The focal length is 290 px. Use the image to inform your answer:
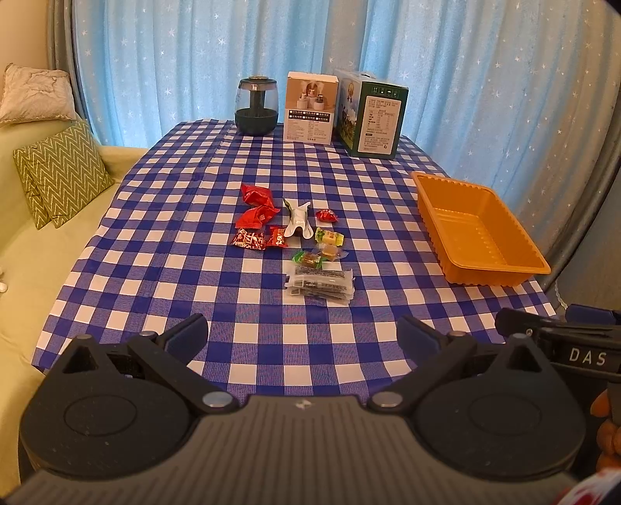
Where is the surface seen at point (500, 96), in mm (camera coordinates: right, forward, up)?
(725, 775, 546)

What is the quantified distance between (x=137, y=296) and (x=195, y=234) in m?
0.144

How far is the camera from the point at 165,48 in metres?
0.882

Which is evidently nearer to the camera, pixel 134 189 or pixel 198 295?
pixel 198 295

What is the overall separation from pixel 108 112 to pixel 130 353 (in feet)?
5.210

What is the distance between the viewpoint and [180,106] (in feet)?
3.510

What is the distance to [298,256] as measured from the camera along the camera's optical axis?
0.415 meters

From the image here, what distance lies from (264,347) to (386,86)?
631 mm

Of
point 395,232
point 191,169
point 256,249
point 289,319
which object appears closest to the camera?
point 289,319

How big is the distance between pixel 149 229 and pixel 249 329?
10.21 inches

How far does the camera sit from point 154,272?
0.374m

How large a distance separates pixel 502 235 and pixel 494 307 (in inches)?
7.37

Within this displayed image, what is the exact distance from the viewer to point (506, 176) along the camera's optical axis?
0.978 m

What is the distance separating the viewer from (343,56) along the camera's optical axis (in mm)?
787

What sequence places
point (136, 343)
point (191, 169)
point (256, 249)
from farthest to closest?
point (191, 169) → point (256, 249) → point (136, 343)

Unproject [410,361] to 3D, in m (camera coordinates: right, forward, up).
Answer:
(0.127, 0.306, -0.136)

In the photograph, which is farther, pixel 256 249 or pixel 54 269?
pixel 54 269

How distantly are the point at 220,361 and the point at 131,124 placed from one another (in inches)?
53.81

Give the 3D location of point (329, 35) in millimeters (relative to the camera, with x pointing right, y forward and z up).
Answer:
(86, 756, 678)

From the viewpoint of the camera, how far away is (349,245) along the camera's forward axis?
1.514ft

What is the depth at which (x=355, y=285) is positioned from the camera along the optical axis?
396mm

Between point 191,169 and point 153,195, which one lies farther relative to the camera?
point 191,169

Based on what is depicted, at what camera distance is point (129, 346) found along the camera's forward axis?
77 millimetres
